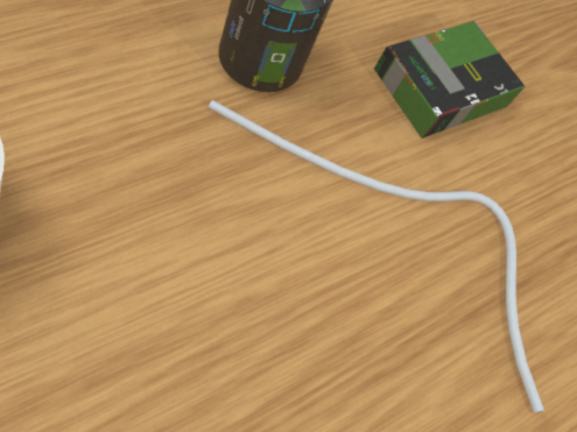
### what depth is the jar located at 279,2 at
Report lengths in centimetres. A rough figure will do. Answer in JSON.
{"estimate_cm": 40}

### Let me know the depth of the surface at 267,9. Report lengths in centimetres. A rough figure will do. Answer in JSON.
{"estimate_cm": 41}

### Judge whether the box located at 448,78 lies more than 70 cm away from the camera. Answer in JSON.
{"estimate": false}

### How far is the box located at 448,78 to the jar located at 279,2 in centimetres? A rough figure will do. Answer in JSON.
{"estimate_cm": 16}

